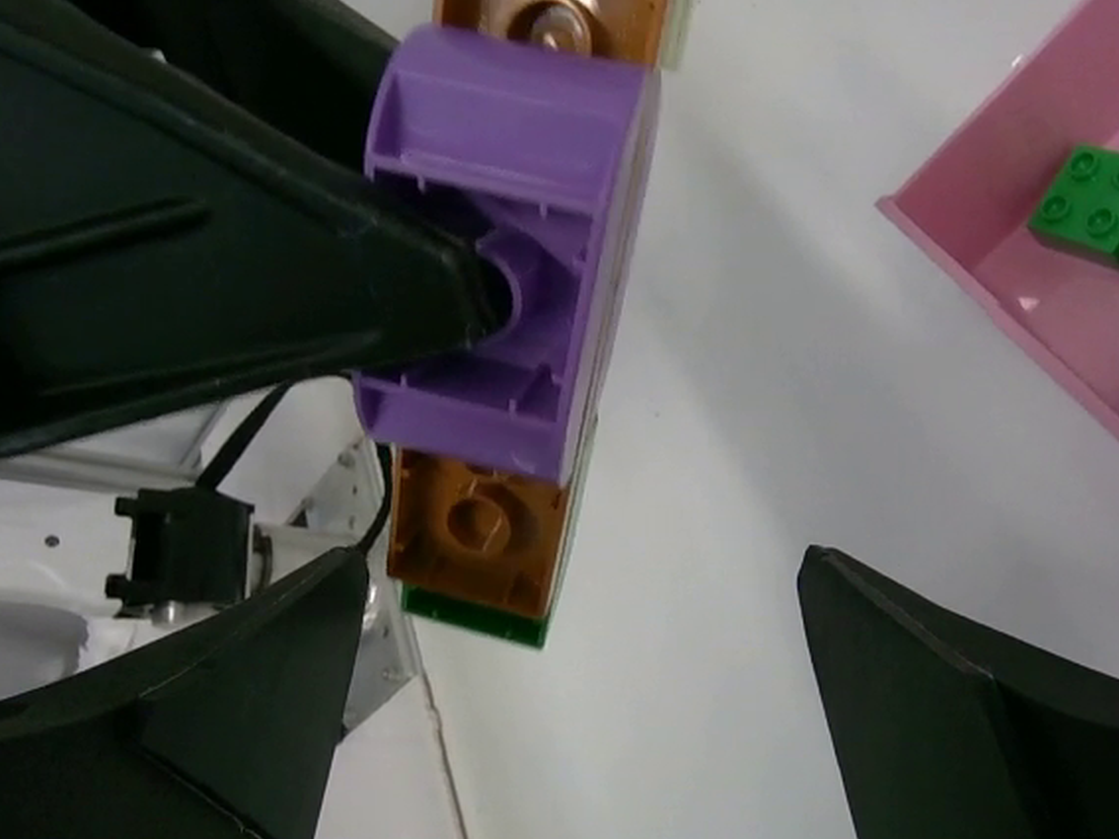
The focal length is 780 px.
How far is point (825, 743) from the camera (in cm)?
31.2
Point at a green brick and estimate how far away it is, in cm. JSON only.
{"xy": [1092, 214], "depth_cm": 25.9}
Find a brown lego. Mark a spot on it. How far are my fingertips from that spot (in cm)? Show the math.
Where the fingertips would meet: pixel (581, 565), depth ≈ 14.9 cm
Brown lego: pixel (606, 12), depth ≈ 10.7 cm
Ahead = object depth − fingertip depth = 10.7 − 14.9 = -4.2 cm
Right of the fingertips ≈ 0.4 cm
Down from the fingertips ≈ -8.3 cm
Straight-line distance = √(ahead² + right² + down²) = √((-4.2)² + 0.4² + (-8.3)²) = 9.3 cm
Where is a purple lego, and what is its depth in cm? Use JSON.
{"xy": [535, 131], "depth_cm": 9.6}
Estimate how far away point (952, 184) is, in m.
0.27
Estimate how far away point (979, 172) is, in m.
0.27
